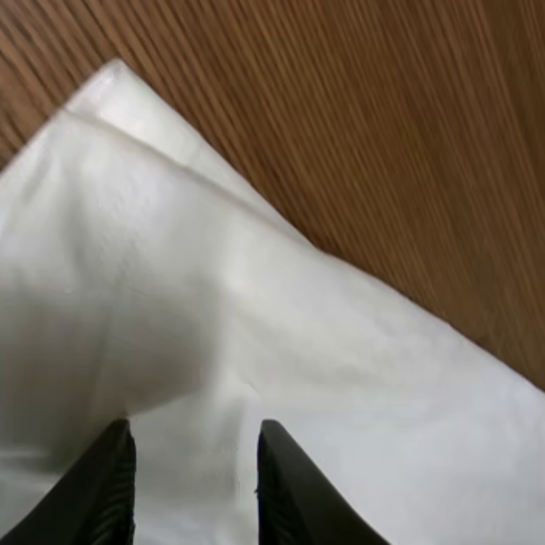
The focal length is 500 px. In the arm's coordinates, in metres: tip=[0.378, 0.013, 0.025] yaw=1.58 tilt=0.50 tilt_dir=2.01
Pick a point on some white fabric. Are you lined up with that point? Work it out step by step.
White fabric: at (118, 294)
Where the gripper would land: (129, 364)
Offset right in the picture ~ -0.003 m
Offset up in the picture ~ 0.019 m
Picture right, in the arm's axes = (cos(yaw), sin(yaw)) = (cos(1.58), sin(1.58)) = (-0.009, 1.000)
Picture up, in the arm's axes = (-sin(yaw), cos(yaw)) = (-1.000, -0.009)
Move = offset right * picture right + offset up * picture up = -0.003 * (-0.009, 1.000) + 0.019 * (-1.000, -0.009) = (-0.019, -0.003) m
New position = tip + move = (0.378, 0.013) + (-0.019, -0.003) = (0.359, 0.010) m
Length of the move = sqrt((-0.019)**2 + (-0.003)**2) = 0.019 m
Lined up (within 0.02 m)? 0.019 < 0.02, so yes
